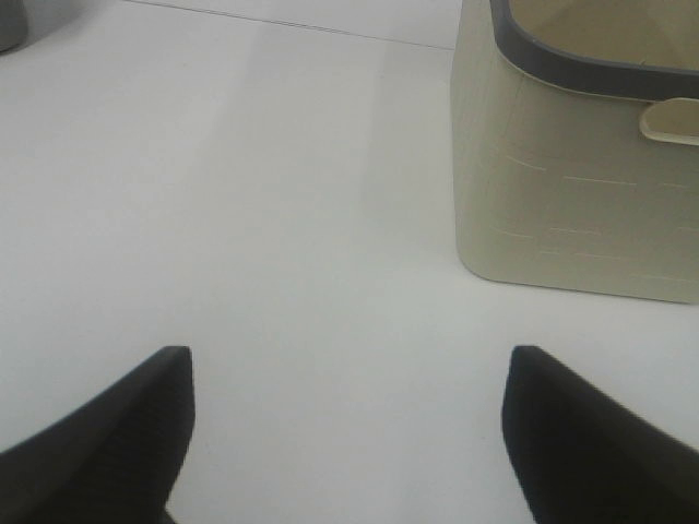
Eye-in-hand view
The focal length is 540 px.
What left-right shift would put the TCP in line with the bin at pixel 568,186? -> From here, 14.2 cm right.
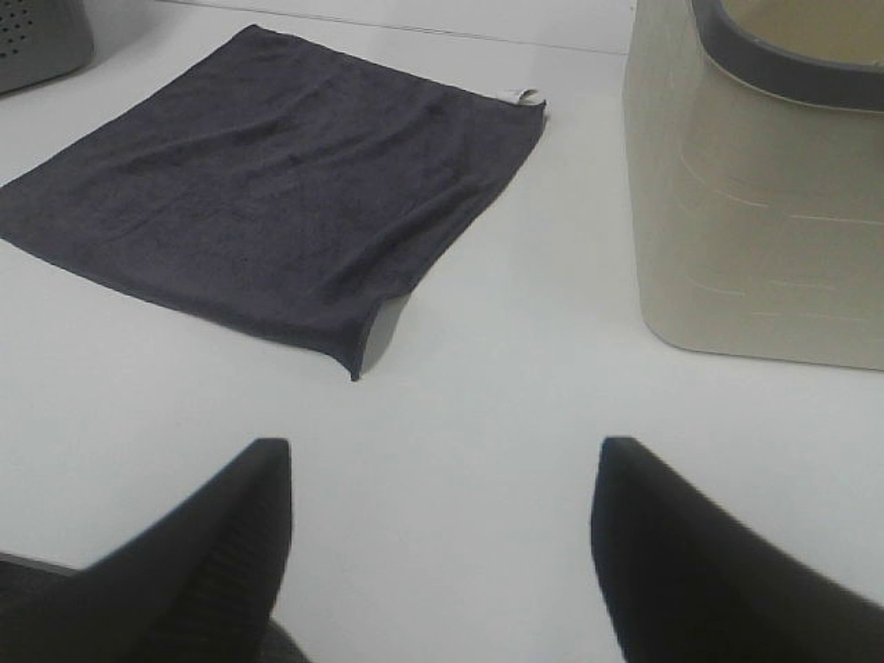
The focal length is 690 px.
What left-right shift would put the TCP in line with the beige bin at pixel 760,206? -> From here, 15.7 cm right.
